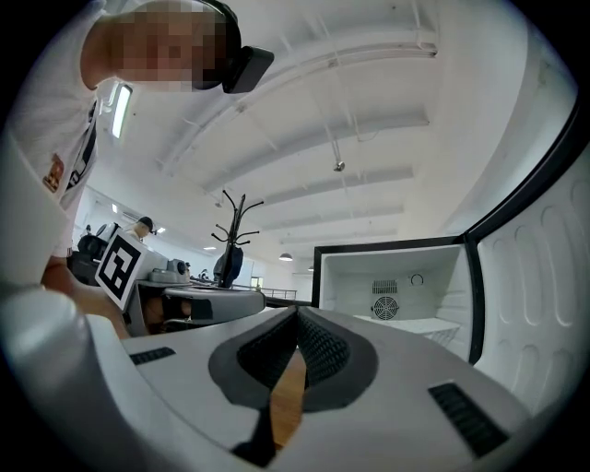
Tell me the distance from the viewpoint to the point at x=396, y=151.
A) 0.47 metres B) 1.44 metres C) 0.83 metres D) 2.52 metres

D

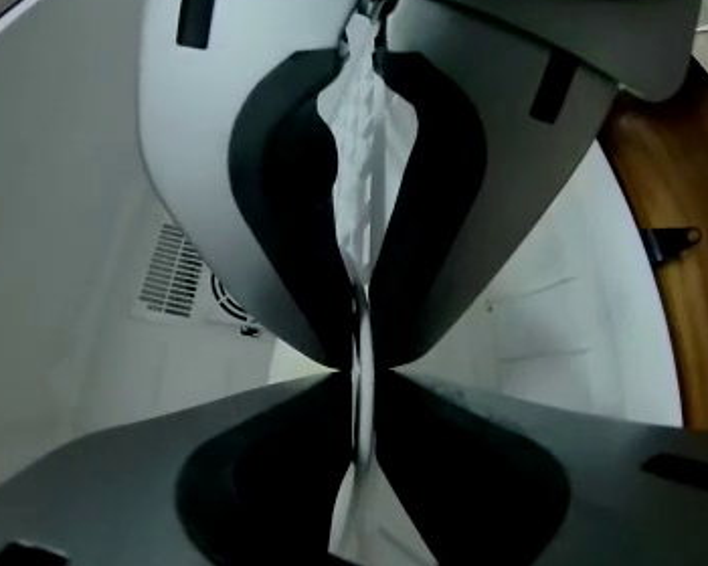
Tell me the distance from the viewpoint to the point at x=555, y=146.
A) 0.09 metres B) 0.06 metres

B

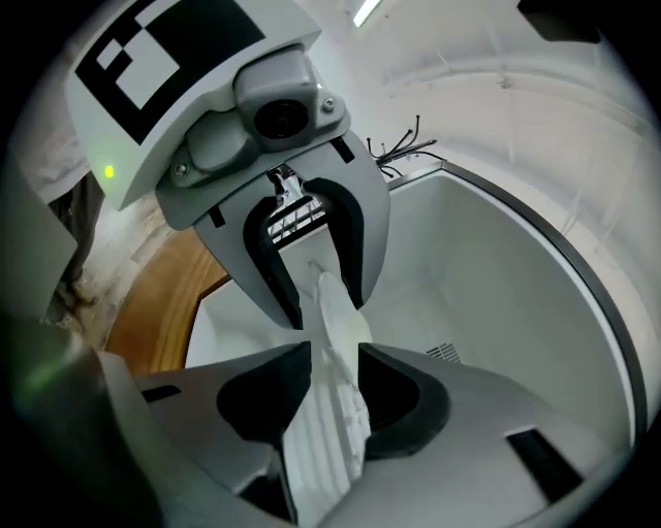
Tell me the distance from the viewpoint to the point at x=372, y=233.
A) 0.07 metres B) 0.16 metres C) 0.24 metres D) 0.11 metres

D

